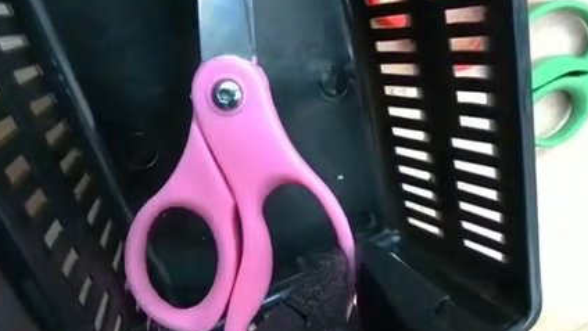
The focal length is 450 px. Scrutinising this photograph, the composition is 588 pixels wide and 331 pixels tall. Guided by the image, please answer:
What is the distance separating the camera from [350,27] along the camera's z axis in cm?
13.9

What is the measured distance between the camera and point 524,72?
10.1 centimetres

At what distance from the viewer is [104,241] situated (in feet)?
0.39

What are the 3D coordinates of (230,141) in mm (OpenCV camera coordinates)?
(-13, -5, 92)

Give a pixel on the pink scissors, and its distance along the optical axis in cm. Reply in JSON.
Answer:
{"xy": [222, 207], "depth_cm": 9.6}

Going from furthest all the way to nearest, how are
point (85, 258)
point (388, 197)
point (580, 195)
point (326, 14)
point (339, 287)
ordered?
point (580, 195) → point (388, 197) → point (326, 14) → point (85, 258) → point (339, 287)

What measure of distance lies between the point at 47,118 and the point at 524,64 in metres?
0.11

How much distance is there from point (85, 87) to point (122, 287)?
0.06m

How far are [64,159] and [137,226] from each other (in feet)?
0.10

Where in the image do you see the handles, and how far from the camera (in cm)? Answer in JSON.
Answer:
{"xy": [229, 328], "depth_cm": 10.2}

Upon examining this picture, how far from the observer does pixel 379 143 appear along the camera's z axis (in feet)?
0.50

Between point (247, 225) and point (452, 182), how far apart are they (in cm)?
6.7

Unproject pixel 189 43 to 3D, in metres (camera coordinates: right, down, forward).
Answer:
(-0.028, -0.033, 0.122)

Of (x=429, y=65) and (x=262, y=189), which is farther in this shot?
(x=429, y=65)

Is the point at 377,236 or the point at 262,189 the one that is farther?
the point at 377,236

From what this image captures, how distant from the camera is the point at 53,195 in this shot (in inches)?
3.93

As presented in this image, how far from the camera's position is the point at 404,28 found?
0.417 ft

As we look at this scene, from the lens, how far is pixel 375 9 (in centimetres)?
13.3

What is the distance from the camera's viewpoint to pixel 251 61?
9.3cm
